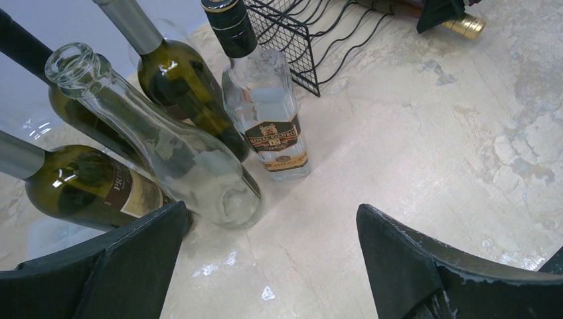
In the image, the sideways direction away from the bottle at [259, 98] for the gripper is right.
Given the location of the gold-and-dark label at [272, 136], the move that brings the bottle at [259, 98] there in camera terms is 0.4 inches right, 1.2 inches down and 2.0 inches forward.
